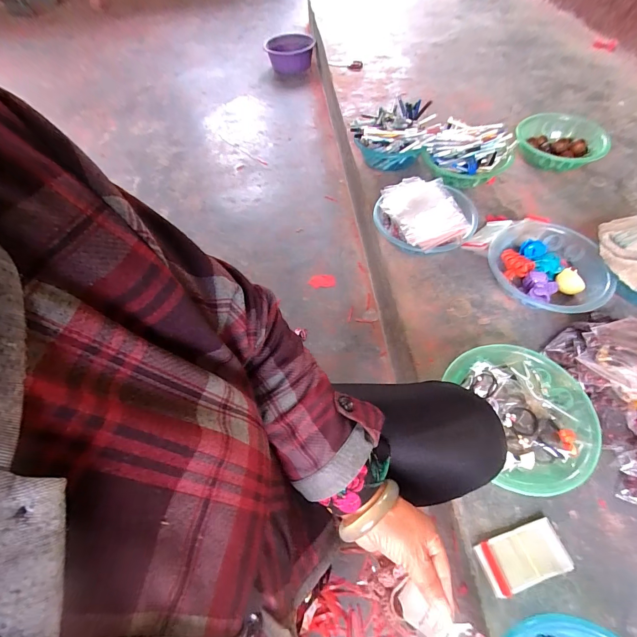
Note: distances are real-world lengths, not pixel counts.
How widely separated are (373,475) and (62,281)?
0.300 metres

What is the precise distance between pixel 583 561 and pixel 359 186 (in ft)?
3.401

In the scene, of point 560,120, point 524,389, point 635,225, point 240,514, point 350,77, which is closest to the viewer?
point 240,514

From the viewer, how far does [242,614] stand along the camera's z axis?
0.182 m

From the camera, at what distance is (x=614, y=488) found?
0.524 m

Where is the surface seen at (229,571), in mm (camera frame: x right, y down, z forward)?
(-50, 142, 184)

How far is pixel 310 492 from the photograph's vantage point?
0.323 meters

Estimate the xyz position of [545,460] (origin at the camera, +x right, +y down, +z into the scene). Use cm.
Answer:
(36.3, 22.8, 52.5)

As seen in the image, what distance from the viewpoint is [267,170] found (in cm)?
137.2

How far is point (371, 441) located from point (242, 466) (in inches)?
6.43

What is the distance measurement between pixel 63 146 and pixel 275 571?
309 millimetres

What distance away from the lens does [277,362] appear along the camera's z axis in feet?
1.074

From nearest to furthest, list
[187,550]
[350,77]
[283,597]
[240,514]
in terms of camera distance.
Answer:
[187,550]
[240,514]
[283,597]
[350,77]

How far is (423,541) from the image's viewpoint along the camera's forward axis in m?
0.309

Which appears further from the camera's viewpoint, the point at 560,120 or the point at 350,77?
the point at 350,77

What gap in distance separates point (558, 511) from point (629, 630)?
144 millimetres

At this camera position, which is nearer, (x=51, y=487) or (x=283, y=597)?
(x=51, y=487)

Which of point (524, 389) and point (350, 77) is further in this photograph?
point (350, 77)

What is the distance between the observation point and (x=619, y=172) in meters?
0.904

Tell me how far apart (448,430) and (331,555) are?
0.175 meters

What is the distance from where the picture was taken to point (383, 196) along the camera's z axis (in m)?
0.794

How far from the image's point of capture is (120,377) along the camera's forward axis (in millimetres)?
171

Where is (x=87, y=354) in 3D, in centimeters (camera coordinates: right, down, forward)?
(-11.2, 1.7, 15.9)
